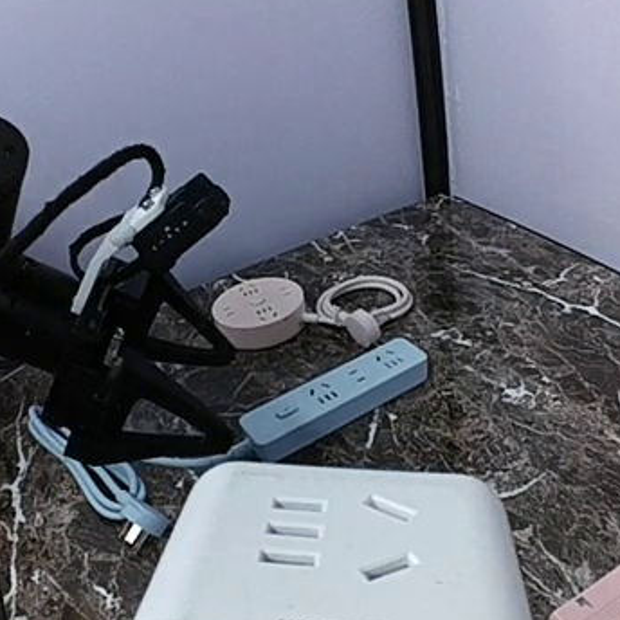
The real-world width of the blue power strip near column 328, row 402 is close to 1.9 in.
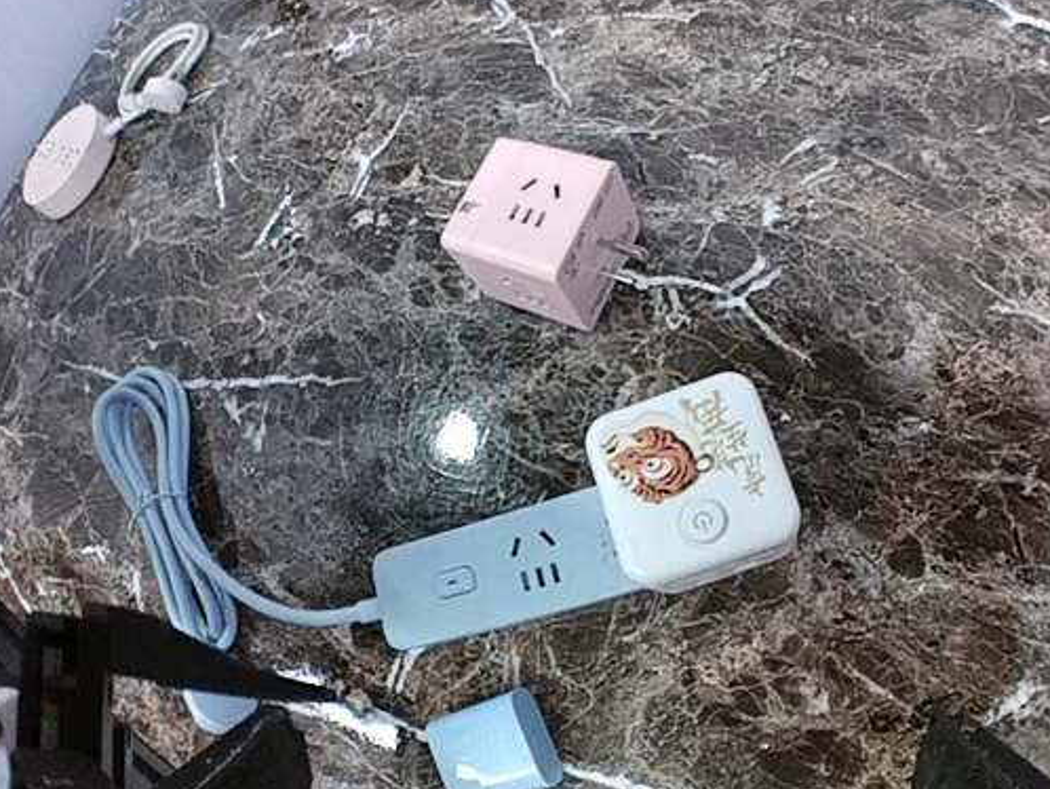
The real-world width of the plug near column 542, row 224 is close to 2.9 in.
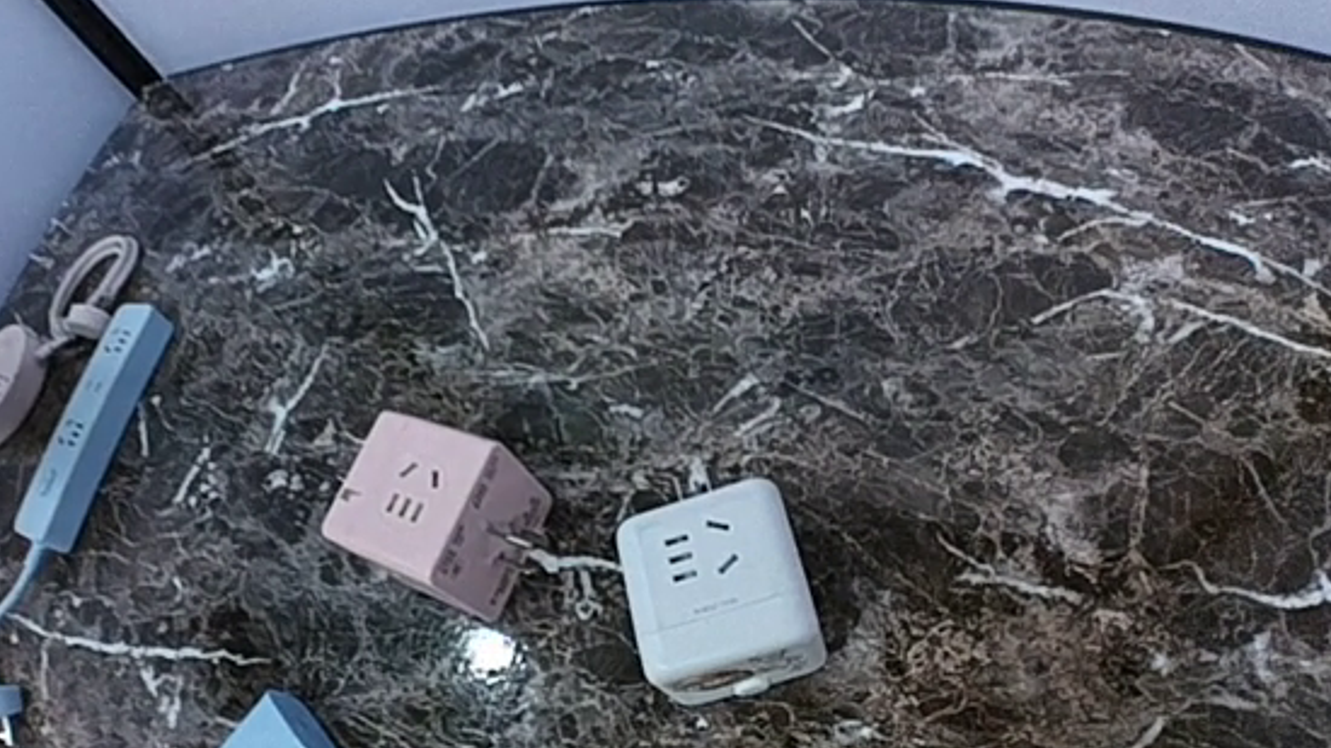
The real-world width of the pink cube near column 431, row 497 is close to 2.7 in.
